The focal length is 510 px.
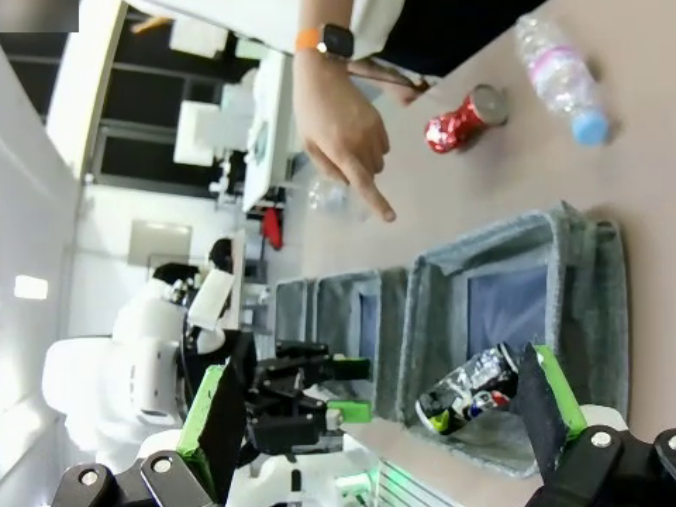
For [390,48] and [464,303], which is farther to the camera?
[390,48]

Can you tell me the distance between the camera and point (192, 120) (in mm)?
4982

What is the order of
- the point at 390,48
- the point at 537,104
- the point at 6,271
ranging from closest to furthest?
1. the point at 537,104
2. the point at 390,48
3. the point at 6,271

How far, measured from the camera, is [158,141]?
20.621ft

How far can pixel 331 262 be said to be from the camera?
1183mm

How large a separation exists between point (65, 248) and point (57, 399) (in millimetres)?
5808

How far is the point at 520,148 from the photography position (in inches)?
21.94

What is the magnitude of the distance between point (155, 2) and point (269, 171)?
4.560 ft

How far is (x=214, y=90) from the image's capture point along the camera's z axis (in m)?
6.468

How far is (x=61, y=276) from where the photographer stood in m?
5.296

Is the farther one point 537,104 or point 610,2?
point 537,104

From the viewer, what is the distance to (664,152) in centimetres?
36.2

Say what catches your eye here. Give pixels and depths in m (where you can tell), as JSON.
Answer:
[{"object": "red can", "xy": [457, 120], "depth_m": 0.612}, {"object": "clear plastic bottle", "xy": [555, 79]}]

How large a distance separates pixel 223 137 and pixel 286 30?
447.3 cm

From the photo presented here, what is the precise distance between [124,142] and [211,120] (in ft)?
6.104

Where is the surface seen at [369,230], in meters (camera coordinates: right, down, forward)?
(0.059, -0.044, 0.972)

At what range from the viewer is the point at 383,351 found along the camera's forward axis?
70.2 cm

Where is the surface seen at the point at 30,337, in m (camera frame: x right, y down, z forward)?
(-2.823, 0.790, 4.115)
